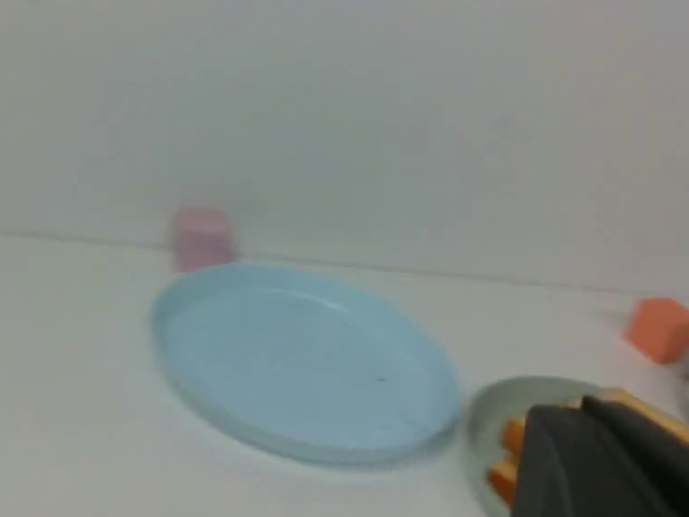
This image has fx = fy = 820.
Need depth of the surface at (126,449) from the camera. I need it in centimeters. 40.1 cm.
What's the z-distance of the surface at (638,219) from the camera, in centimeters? 72.6 cm.
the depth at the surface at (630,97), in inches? 26.0 in.
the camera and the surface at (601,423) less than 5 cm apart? No.
